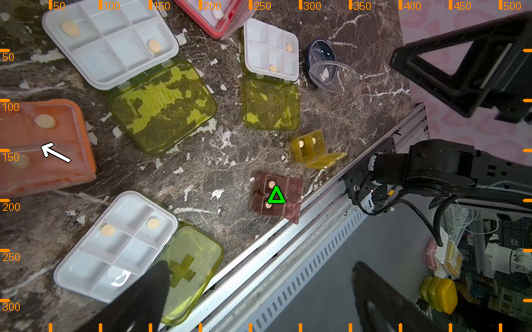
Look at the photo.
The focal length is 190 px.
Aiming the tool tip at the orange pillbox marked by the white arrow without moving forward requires 18.0cm to the left and 3.1cm up.
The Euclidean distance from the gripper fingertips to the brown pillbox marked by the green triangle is 17.8cm.
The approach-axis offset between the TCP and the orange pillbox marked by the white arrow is 8.3cm.
